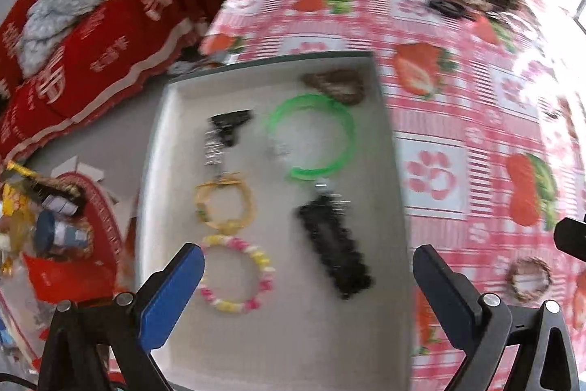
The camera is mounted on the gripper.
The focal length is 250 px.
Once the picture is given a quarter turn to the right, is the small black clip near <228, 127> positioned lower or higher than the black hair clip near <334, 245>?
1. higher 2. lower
1. higher

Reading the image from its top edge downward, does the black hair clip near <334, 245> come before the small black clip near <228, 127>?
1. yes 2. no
2. no

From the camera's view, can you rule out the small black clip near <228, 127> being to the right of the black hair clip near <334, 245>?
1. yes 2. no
1. yes

